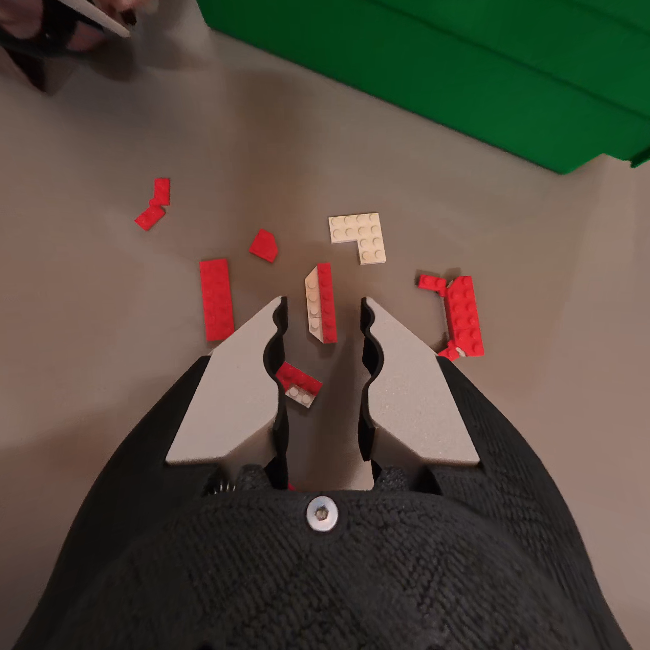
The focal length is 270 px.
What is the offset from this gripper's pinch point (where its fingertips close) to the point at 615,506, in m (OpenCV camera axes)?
(0.172, 0.121, 0.008)

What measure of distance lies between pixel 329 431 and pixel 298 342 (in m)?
0.055

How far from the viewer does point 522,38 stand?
125 millimetres

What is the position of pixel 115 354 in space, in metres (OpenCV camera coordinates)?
(-0.120, 0.017, 0.156)

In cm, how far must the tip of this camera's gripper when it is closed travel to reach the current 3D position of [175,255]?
9.6

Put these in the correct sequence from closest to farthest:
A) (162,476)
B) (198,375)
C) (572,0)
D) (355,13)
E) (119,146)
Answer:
(162,476) → (198,375) → (572,0) → (355,13) → (119,146)

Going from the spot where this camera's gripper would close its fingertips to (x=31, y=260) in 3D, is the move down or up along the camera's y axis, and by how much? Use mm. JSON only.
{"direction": "up", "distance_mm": 24}

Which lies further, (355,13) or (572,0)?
(355,13)

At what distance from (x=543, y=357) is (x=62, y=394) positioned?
0.930 feet

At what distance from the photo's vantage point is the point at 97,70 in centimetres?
17.7

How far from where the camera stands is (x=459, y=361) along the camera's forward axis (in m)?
0.167

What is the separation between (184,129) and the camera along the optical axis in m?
0.175

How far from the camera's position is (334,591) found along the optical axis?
0.041 meters

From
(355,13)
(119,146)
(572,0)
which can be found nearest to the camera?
(572,0)

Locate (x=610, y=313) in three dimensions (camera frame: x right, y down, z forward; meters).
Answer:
(0.184, -0.007, 0.176)

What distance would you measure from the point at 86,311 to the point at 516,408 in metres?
0.261

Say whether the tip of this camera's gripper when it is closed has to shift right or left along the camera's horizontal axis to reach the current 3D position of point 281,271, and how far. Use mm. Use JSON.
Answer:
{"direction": "left", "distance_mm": 26}

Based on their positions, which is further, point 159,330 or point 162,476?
point 159,330

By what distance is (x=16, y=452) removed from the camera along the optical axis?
0.147m

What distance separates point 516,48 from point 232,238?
0.172 meters

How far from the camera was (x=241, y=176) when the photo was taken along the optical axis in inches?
6.84

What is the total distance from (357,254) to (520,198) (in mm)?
118

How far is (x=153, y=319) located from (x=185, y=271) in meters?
0.034

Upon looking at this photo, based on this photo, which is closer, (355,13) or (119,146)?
(355,13)

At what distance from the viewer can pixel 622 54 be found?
11.7cm

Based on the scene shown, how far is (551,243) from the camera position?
180 mm

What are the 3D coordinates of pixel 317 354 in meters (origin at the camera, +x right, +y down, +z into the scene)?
(-0.005, 0.018, 0.163)
